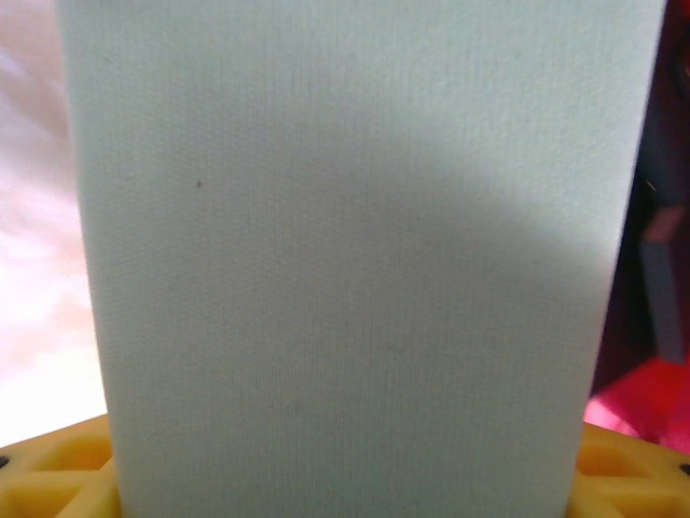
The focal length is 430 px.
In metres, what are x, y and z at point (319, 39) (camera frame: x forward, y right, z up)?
(0.045, -0.002, 0.024)

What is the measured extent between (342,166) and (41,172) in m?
0.167

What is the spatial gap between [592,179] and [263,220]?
38 millimetres

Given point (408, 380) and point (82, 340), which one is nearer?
point (408, 380)

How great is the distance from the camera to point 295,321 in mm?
52

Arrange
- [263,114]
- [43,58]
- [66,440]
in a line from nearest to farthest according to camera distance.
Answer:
1. [263,114]
2. [66,440]
3. [43,58]

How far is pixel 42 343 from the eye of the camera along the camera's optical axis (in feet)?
0.562

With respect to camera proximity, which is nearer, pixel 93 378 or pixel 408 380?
pixel 408 380

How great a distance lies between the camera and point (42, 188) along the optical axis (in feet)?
0.541

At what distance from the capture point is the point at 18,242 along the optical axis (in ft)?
0.537

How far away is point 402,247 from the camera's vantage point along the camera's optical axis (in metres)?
0.049

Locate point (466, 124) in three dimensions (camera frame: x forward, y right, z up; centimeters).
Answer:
(4.7, 1.4, 1.5)

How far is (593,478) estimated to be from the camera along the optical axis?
0.060m

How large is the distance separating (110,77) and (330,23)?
25 millimetres

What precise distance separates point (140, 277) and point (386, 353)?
31 mm

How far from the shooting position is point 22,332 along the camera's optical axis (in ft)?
0.550

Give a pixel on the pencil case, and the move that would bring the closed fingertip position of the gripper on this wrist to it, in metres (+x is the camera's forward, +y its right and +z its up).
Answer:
(345, 260), offset (-0.044, 0.000, 0.034)

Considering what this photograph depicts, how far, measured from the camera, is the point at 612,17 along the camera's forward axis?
4.4 centimetres
